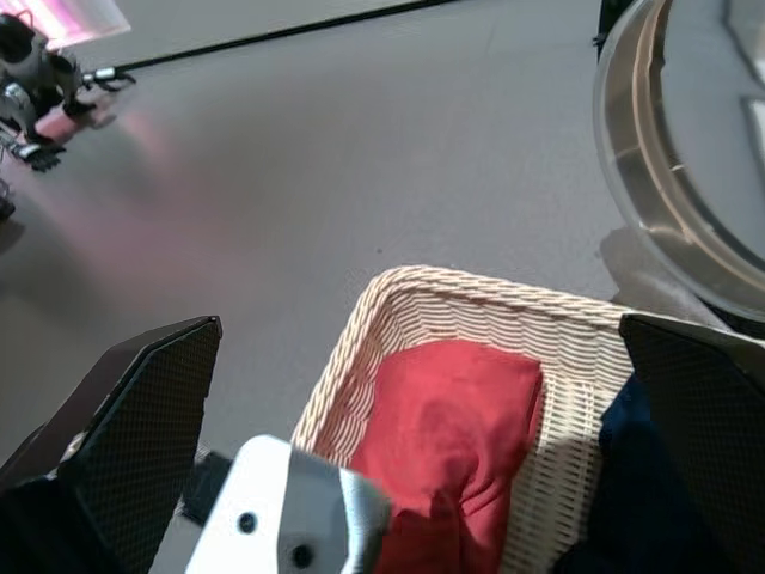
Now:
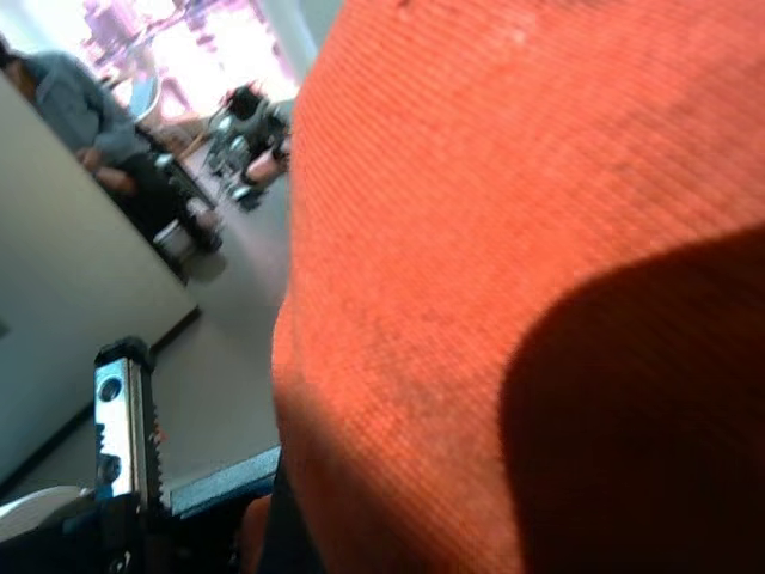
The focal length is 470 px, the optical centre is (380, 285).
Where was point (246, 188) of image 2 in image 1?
[36, 146]
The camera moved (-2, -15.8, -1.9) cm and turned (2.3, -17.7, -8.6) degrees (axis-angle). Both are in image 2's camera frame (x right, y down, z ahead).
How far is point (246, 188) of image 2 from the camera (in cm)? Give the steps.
Same point in image 1: (36, 146)
Lens distortion: small
With the camera's turn undone = (36, 146) rotated by (-2.3, 17.7, 8.6) degrees = (243, 152)
Shift in y = 152 − 188 = -36 px
Pixels from centre = 152 − 285 = -133 px
Depth = (focal length × move down − pixels from centre × move ahead) ÷ shift = (470 × (-15.8) − (-133) × (-1.9)) ÷ (-36) = (-7426 − 252.7) ÷ (-36) = -7678.7 ÷ (-36) = 213.3 cm
